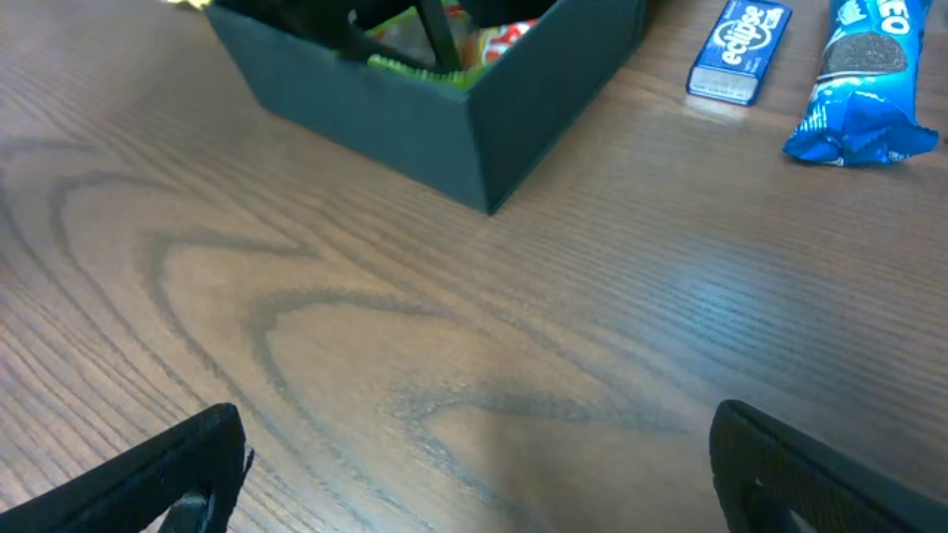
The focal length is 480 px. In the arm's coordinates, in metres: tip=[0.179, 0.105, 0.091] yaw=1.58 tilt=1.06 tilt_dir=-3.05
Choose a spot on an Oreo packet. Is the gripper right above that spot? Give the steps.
Oreo packet: at (856, 131)
Where the gripper would land: (510, 520)
Offset right in the picture ≈ 0.172 m
Offset up in the picture ≈ 0.157 m
Picture right, in the arm's axes = (cos(yaw), sin(yaw)) = (cos(1.58), sin(1.58)) = (-0.009, 1.000)
Picture up, in the arm's axes = (-sin(yaw), cos(yaw)) = (-1.000, -0.009)
Move = offset right * picture right + offset up * picture up = 0.172 * (-0.009, 1.000) + 0.157 * (-1.000, -0.009) = (-0.159, 0.171) m
Target = tip + move = (0.179, 0.105) + (-0.159, 0.171) = (0.020, 0.276) m
Distance to move = sqrt((-0.159)^2 + 0.171^2) = 0.233 m
Lined up (within 0.02 m)? 0.233 >= 0.02, so no
